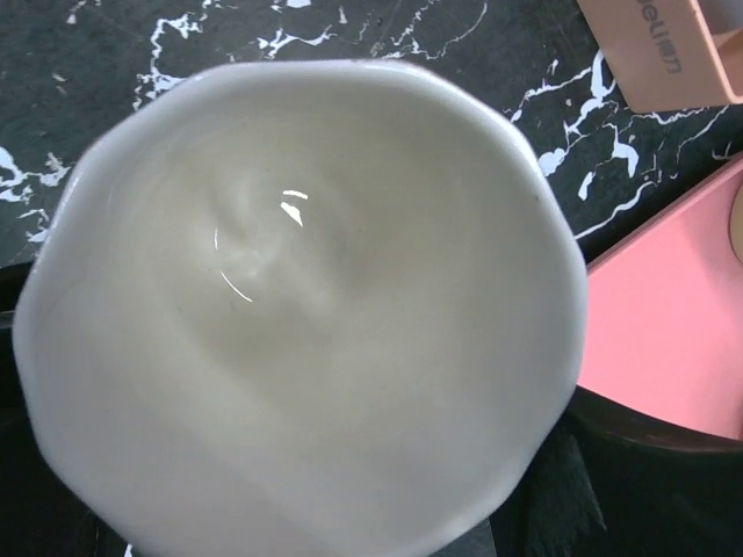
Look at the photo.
<question>teleop check: sideways distance from claw to the peach organizer at (680,69)?
A) 12 centimetres to the right
B) 12 centimetres to the left</question>
<answer>A</answer>
<question>How far in front of the end effector tip, along its axis, is the peach organizer at (680,69)?
A) 17 centimetres
B) 8 centimetres
C) 27 centimetres
D) 12 centimetres</question>
<answer>B</answer>
<question>What forward distance along the tool axis separates the fingertips from the pink tray at (701,337)?
A) 4 centimetres
B) 2 centimetres
C) 3 centimetres
D) 6 centimetres</question>
<answer>A</answer>
<question>What distance lies between the white cup at (298,405) and the tips of the gripper? Roughly is fine.</question>
<answer>6 centimetres</answer>
<question>how much to nudge the hand left or right for the pink tray at (701,337)
A) 17 centimetres to the left
B) 17 centimetres to the right</question>
<answer>B</answer>
